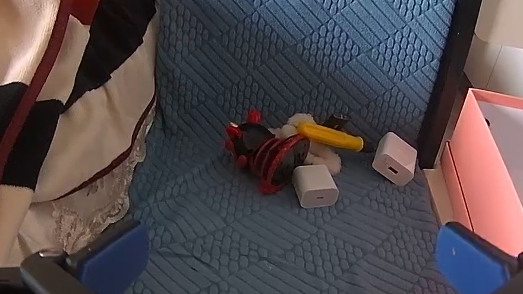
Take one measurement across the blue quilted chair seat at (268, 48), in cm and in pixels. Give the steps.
Real span ≈ 35.7 cm
Edges: (159, 43), (440, 58)
Span in the image = √((440 − 159)² + (58 − 43)²) = 281 px
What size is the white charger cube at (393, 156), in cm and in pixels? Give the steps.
Real span ≈ 5.6 cm
Edges: (378, 146), (414, 172)
Span in the image = √((414 − 378)² + (172 − 146)²) = 44 px
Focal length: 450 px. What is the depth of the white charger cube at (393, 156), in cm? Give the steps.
Distance from the camera = focal length × real span / span in the image = 450 × 5.6 / 44 = 57.3 cm
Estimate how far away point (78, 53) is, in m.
0.38
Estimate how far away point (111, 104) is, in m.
0.41
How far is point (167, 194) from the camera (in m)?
0.48
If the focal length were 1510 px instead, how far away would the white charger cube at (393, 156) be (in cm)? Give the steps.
Distance from the camera = focal length × real span / span in the image = 1510 × 5.6 / 44 = 192.2 cm
